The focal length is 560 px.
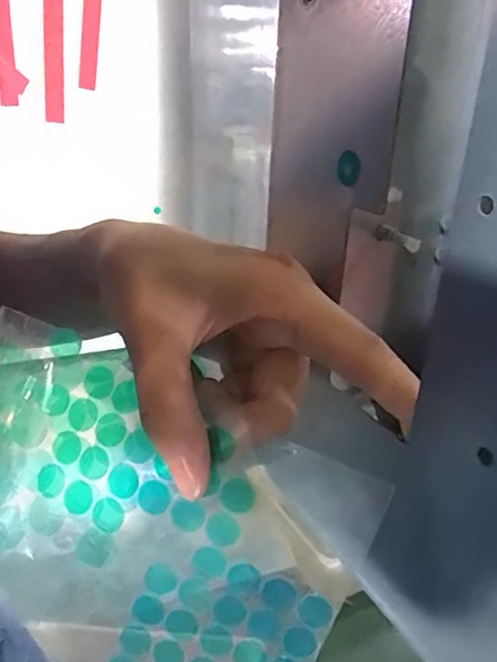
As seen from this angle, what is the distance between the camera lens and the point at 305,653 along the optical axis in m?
0.196

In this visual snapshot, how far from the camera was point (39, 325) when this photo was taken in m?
0.207

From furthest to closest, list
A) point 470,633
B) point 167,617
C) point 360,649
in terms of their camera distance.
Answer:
point 360,649
point 167,617
point 470,633

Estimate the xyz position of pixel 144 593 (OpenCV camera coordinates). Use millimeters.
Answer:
(-37, 92, 199)

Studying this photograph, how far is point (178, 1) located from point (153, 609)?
83.0 centimetres

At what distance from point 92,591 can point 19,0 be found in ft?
2.770

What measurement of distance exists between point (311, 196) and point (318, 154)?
0.052 ft

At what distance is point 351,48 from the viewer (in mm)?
173

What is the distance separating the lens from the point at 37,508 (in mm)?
203

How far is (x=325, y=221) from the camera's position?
20.4 cm

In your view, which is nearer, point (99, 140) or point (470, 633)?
point (470, 633)

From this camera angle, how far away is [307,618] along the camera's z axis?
0.633 feet

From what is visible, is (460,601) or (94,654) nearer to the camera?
(460,601)

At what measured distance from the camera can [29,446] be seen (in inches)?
8.17

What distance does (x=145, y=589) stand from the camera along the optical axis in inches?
7.81

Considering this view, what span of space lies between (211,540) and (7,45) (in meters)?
0.850

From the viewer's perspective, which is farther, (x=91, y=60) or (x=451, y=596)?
(x=91, y=60)

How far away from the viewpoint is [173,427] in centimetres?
18.0

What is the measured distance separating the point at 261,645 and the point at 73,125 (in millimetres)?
806

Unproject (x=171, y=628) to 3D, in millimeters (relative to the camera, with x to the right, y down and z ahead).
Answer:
(-27, 104, 200)

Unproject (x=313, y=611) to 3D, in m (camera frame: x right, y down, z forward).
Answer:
(0.022, 0.094, 0.192)

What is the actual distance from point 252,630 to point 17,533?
0.295ft

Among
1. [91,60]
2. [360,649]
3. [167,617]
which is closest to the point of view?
[167,617]
